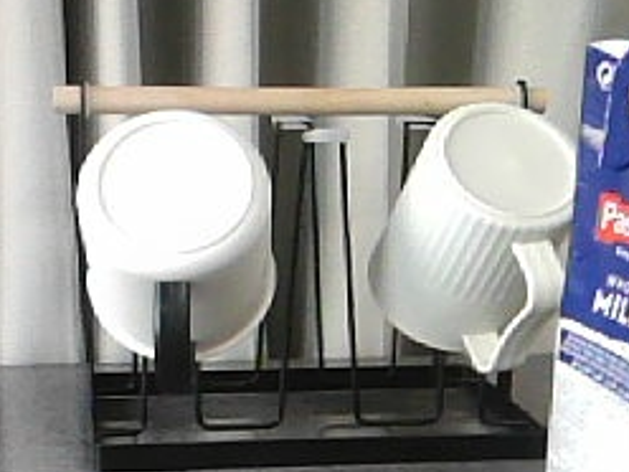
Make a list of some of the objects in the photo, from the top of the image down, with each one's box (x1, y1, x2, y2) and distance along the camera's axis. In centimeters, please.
1. white mug: [368, 104, 576, 376], 55.2 cm
2. white mug: [76, 112, 276, 360], 53.8 cm
3. black dish rack: [81, 114, 545, 472], 63.0 cm

